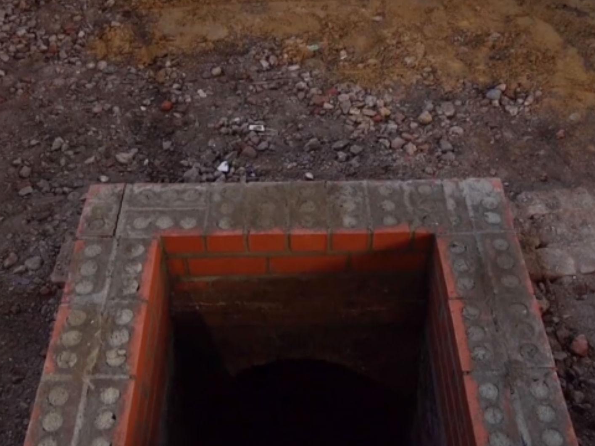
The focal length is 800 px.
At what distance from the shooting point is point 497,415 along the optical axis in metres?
2.02

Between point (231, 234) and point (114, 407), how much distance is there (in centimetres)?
65

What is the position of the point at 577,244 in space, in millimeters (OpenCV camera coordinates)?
(1315, 100, 3738)

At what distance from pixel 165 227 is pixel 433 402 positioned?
105 cm

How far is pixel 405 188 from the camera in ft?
8.45

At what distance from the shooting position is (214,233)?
2.45 metres

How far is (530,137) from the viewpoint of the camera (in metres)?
4.28

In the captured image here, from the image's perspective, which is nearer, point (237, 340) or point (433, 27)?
point (237, 340)

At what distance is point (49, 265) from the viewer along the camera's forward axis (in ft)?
12.3

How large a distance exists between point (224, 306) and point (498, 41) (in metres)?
2.93

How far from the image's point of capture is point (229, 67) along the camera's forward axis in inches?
186

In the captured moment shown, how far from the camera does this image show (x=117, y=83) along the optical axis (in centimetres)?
465

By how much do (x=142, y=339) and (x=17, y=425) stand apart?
4.11ft

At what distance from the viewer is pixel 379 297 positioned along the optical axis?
2699 millimetres

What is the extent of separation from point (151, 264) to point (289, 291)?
521mm

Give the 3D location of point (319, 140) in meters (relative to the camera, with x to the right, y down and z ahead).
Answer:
(0.12, -0.44, 4.25)

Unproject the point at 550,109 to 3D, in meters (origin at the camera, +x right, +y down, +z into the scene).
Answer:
(1.40, -0.63, 4.43)

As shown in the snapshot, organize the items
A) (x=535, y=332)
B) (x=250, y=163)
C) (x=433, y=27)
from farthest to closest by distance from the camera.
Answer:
(x=433, y=27), (x=250, y=163), (x=535, y=332)

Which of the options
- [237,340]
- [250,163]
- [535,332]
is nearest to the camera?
[535,332]

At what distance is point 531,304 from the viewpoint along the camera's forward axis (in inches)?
89.1

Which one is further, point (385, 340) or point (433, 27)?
point (433, 27)

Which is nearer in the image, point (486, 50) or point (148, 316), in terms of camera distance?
point (148, 316)

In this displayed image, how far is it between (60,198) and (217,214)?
70.9 inches
